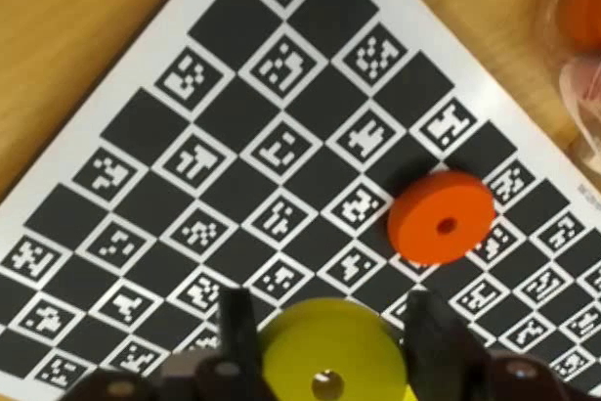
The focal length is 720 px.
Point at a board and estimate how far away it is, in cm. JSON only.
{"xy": [180, 174], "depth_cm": 22.6}
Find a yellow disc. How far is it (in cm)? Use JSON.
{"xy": [302, 379], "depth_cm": 15.9}
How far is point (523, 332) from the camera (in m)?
0.310
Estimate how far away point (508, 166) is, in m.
0.250
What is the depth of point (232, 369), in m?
0.126
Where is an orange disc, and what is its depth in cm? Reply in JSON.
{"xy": [420, 226], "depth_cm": 24.6}
